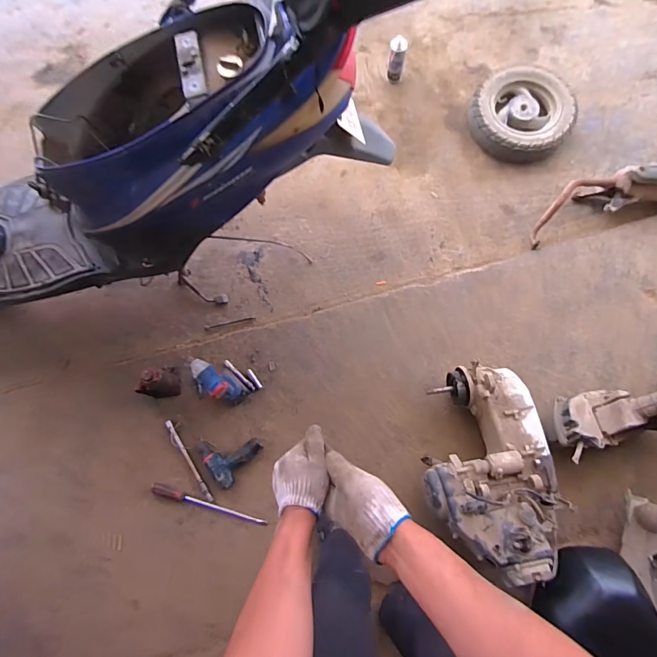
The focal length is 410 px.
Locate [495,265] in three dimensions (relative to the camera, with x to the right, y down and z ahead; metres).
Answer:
(0.625, -0.237, 1.545)

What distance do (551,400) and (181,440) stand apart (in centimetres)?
127.0

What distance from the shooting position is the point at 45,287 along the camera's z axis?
1286 millimetres

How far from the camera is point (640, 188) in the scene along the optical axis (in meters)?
1.52

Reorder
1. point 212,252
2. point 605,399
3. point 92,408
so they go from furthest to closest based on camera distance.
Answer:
point 212,252 → point 92,408 → point 605,399

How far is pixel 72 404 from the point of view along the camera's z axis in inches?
57.80

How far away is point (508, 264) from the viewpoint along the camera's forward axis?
1546 mm

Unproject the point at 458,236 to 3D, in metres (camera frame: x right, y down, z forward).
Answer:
(0.506, -0.357, 1.601)

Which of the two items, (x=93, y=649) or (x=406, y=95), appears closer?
(x=93, y=649)

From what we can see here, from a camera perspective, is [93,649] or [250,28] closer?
[250,28]

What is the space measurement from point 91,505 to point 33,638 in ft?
1.30

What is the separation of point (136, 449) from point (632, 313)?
1.83m

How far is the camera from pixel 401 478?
4.339 feet

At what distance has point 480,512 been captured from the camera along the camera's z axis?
42.67 inches

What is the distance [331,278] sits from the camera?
1569mm

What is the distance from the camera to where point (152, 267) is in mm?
1202

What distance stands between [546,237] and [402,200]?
0.57m

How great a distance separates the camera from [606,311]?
1.44 meters

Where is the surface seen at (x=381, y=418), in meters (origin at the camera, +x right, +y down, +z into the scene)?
(0.182, 0.310, 1.419)

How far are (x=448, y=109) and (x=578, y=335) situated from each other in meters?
1.06

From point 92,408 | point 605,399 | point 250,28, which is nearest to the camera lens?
point 250,28

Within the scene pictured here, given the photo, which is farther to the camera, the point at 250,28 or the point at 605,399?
the point at 605,399

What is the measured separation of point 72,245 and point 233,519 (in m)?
1.01
